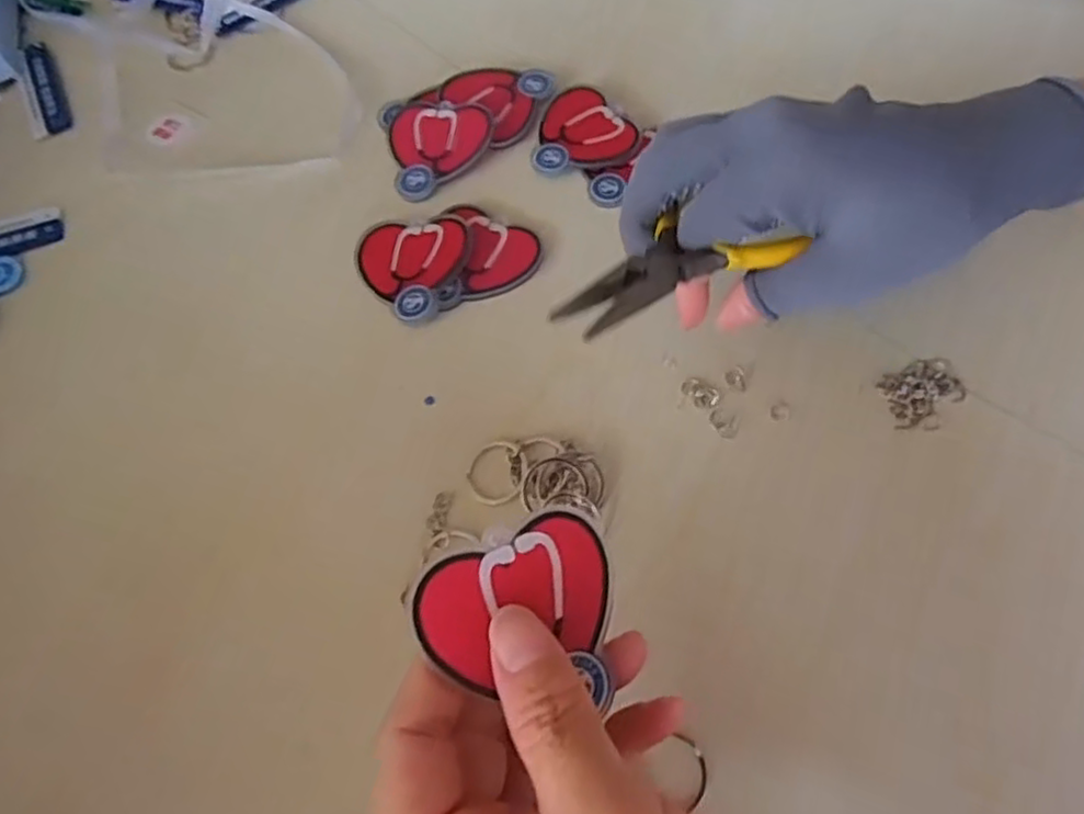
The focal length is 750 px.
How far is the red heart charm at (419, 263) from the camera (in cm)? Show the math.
Opposite edges: (355, 257), (467, 257)
True span ≈ 5.0 cm
Span in the image = 467 - 355 = 112 px
Distance = focal length · true span / span in the image = 750 · 5.0 / 112 = 33.5 cm
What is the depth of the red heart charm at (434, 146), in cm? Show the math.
Opposite edges: (387, 142), (491, 142)
True span ≈ 4.9 cm
Span in the image = 491 - 387 = 104 px
Distance = focal length · true span / span in the image = 750 · 4.9 / 104 = 35.3 cm
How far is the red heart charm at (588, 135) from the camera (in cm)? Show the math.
Opposite edges: (538, 130), (642, 130)
True span ≈ 5.0 cm
Span in the image = 642 - 538 = 104 px
Distance = focal length · true span / span in the image = 750 · 5.0 / 104 = 36.1 cm
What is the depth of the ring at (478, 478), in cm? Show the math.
Opposite edges: (497, 440), (497, 507)
True span ≈ 2.5 cm
Span in the image = 507 - 440 = 67 px
Distance = focal length · true span / span in the image = 750 · 2.5 / 67 = 28.0 cm
